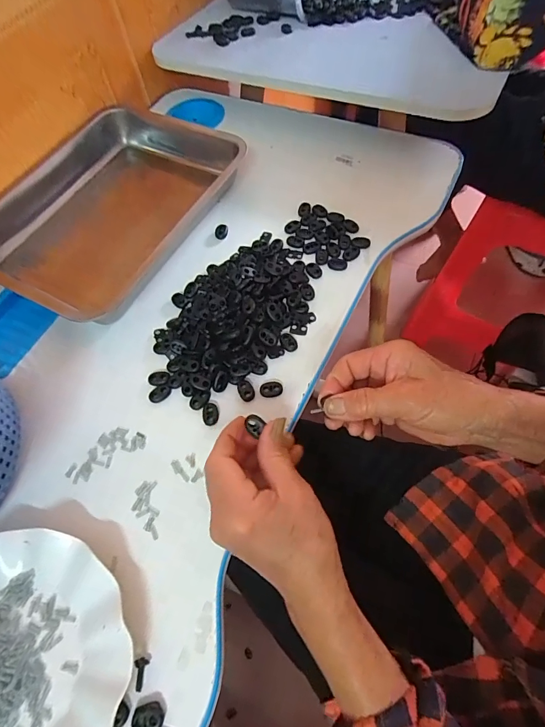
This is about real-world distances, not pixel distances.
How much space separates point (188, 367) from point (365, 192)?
1.183 ft

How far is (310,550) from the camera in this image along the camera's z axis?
0.248 metres

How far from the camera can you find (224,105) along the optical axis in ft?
2.051

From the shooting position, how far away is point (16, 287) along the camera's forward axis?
410 mm

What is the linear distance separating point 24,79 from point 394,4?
566 millimetres

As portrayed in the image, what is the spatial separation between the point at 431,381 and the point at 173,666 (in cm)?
27.7

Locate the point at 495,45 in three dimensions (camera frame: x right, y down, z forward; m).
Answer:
(0.265, -0.378, 0.468)

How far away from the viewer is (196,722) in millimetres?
268

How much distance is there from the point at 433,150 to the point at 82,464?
575mm

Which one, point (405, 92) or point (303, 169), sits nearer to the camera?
point (303, 169)

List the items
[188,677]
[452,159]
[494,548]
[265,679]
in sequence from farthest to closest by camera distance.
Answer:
[265,679]
[452,159]
[494,548]
[188,677]

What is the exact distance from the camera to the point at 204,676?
28.0cm

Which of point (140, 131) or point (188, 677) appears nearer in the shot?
point (188, 677)

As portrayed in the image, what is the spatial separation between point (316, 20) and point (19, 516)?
2.435 ft

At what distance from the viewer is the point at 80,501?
0.346m

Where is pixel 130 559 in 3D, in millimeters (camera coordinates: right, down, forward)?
(-116, 159, 320)

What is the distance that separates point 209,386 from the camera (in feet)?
1.236

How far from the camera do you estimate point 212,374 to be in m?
0.380

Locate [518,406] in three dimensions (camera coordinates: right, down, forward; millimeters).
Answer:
(179, 31, 285)

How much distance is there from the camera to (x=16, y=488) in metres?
0.357

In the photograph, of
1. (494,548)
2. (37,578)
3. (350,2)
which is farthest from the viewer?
(350,2)

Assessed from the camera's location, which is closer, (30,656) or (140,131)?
(30,656)

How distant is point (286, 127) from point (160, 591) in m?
0.622
